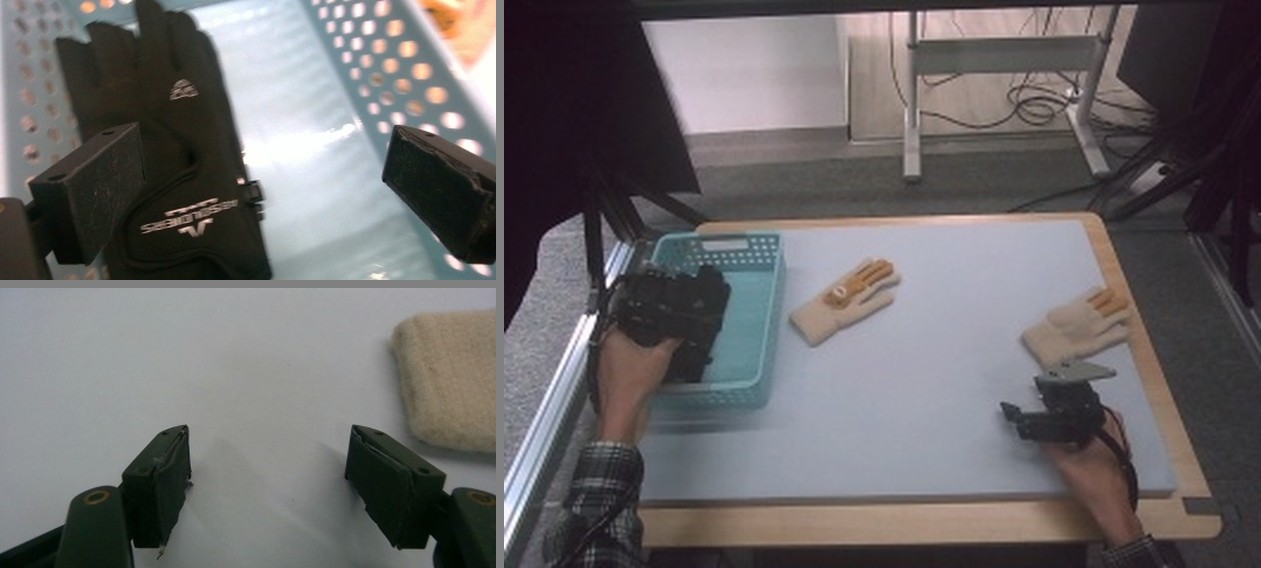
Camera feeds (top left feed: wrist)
Of the spot at column 430, row 191 and the light blue perforated basket at column 374, row 64, the more distant from the viewpoint is the light blue perforated basket at column 374, row 64.
In the comparison between the spot at column 0, row 122 and the black glove at column 176, row 145, the closer to the camera is the spot at column 0, row 122.
The straight-line distance between the spot at column 231, row 132 and the black glove at column 176, row 145 is 4 cm.
Between the light blue perforated basket at column 374, row 64 and the spot at column 430, row 191, the distance is 12 cm.
